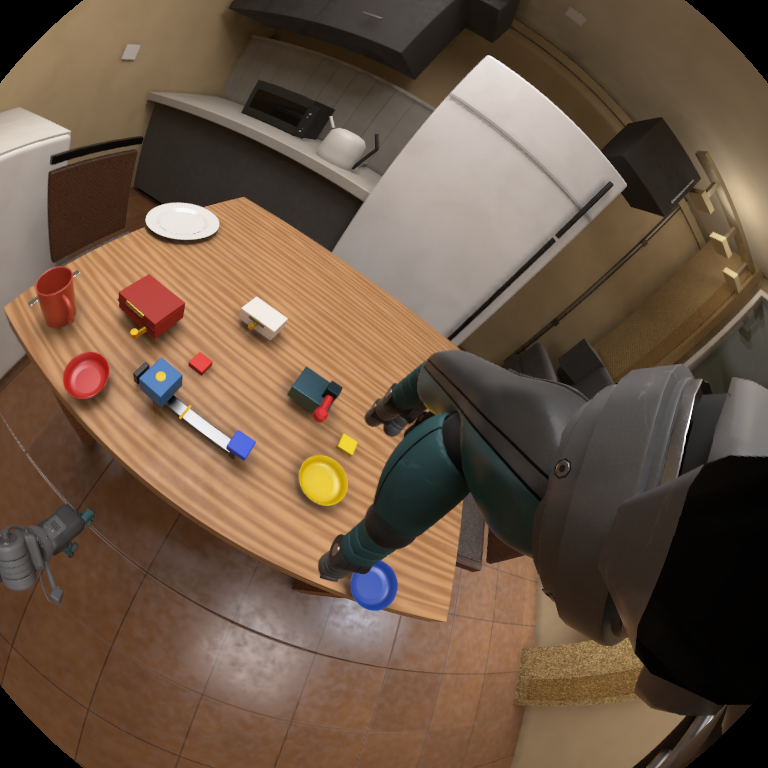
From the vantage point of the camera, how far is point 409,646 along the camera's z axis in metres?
1.007

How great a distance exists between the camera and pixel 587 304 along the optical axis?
238.0 centimetres

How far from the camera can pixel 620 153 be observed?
0.988 metres

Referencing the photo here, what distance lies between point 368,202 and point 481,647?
2579 mm

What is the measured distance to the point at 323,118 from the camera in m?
1.513

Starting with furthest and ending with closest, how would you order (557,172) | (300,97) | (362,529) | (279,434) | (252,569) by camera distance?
(300,97), (557,172), (252,569), (279,434), (362,529)

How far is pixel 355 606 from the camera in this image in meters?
1.030

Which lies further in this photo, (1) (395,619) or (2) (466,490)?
(1) (395,619)

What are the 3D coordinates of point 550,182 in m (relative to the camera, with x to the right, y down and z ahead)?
(0.815, -0.987, 1.040)

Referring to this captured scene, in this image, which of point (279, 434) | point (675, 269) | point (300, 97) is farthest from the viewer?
point (675, 269)

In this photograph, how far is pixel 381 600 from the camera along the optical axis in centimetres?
44.3

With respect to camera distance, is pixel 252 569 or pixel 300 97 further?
pixel 300 97

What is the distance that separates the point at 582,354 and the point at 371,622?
2.434 meters

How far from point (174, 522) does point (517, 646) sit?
6.959ft

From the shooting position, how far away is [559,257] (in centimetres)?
220.4

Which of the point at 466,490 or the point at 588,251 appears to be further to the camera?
the point at 588,251

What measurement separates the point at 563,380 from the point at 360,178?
243.8cm

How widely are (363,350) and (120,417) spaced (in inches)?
25.33

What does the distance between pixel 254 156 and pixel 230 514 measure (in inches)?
76.97

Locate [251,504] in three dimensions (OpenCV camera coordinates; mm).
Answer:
(-225, 204, 436)

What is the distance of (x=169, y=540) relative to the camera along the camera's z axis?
0.780 m

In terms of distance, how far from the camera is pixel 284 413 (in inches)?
22.81

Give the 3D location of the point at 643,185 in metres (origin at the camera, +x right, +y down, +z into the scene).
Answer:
(1.635, -1.250, 1.020)
